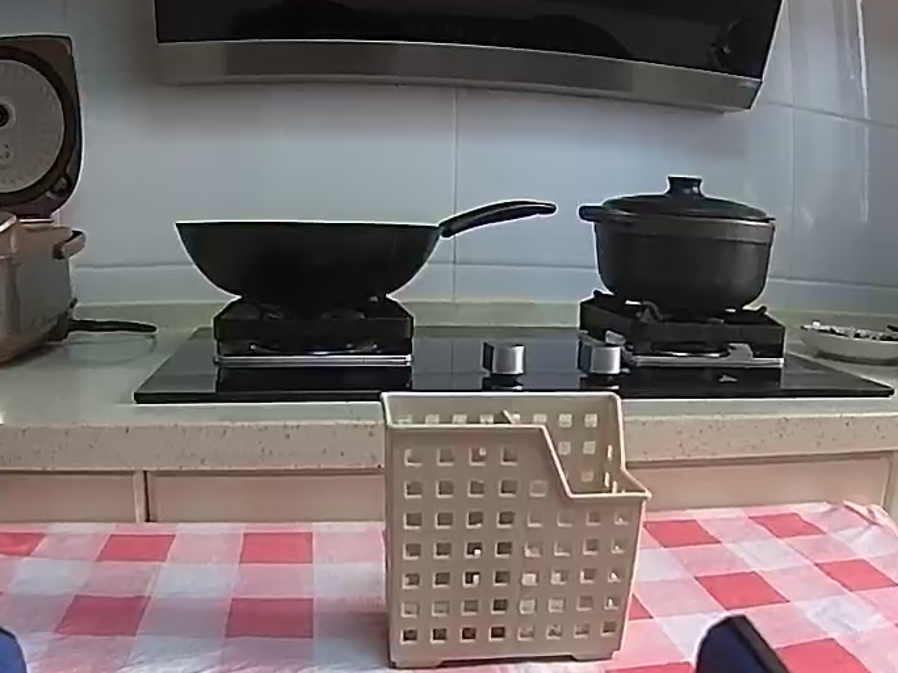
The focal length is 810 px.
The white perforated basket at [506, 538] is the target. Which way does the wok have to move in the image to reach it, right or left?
Right

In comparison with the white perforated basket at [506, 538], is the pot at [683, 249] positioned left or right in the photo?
Right

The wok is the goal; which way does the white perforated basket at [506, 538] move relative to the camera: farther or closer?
Farther

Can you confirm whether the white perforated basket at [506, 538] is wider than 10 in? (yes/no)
No

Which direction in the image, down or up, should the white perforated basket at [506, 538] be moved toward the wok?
Up

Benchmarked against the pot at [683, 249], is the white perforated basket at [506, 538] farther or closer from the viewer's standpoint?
Closer

